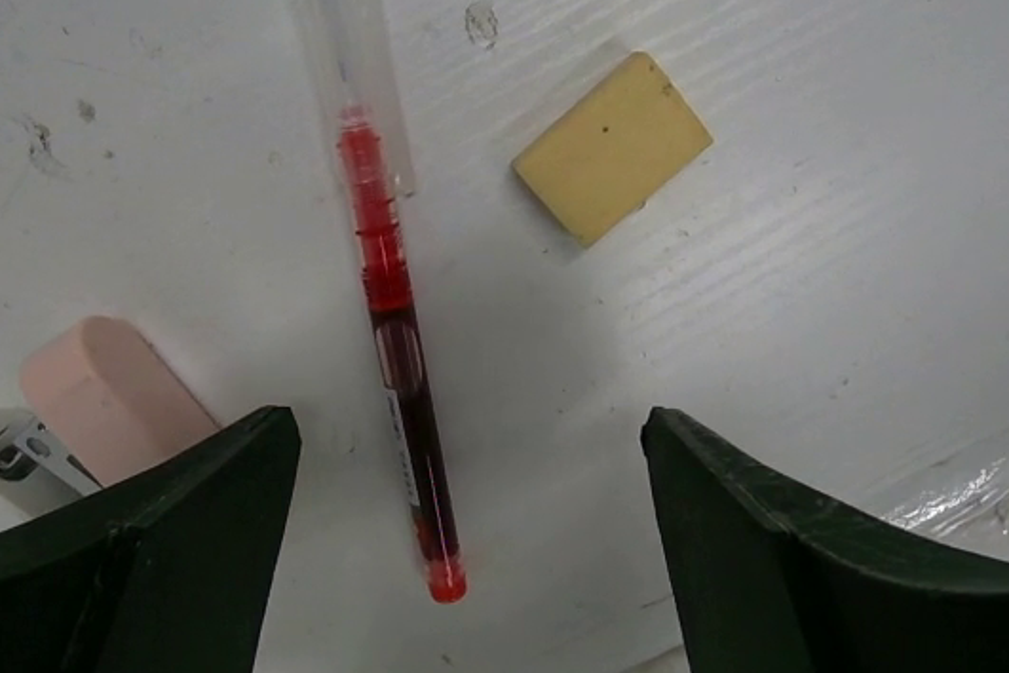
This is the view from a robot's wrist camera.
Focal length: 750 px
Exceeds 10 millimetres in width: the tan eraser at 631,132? yep
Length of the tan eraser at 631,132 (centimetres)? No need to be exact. About 3 centimetres.
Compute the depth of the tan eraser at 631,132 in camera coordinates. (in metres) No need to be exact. The depth is 0.14 metres.
